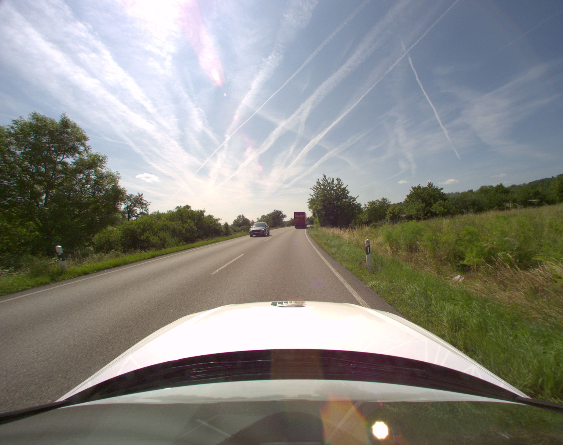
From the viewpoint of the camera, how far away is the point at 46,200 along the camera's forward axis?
1689 cm

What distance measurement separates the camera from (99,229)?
53.0 feet

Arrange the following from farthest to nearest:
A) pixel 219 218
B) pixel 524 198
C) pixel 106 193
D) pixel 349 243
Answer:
pixel 524 198 > pixel 219 218 > pixel 106 193 > pixel 349 243

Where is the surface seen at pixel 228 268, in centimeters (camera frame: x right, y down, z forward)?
(-193, 157, 716)

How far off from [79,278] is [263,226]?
1940cm

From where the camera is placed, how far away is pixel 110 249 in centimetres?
2244

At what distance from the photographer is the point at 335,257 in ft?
29.3

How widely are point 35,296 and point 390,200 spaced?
61164 mm

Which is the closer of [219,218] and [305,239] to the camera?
[305,239]

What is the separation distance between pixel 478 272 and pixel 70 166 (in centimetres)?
2522

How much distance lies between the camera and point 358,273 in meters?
6.02

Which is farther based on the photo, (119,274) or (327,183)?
(327,183)

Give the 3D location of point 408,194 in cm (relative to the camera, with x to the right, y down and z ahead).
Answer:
(3314, -711, 5668)

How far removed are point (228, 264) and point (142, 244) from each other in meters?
20.9

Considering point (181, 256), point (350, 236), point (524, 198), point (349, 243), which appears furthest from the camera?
point (524, 198)

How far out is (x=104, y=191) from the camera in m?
16.7

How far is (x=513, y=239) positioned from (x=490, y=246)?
51cm

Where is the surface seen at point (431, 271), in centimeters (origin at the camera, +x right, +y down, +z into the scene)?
(454, 153, 653)

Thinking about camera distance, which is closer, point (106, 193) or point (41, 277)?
point (41, 277)

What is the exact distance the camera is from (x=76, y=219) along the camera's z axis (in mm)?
16846

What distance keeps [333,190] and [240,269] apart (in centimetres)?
3052

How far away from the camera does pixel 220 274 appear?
6346mm

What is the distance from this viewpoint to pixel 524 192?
177 feet
